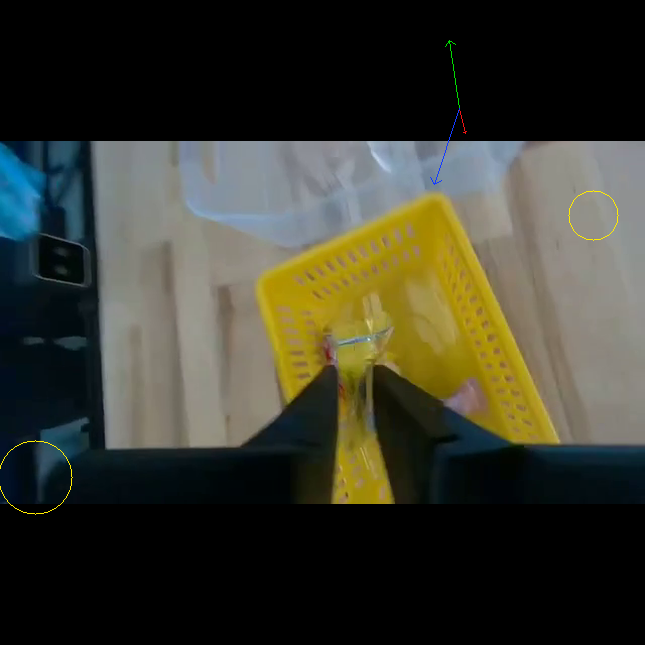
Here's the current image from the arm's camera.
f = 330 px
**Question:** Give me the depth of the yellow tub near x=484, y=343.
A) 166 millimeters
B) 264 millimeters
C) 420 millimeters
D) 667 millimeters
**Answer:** A) 166 millimeters

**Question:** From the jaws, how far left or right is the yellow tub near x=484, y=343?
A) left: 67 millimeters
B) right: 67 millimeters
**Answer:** B) right: 67 millimeters

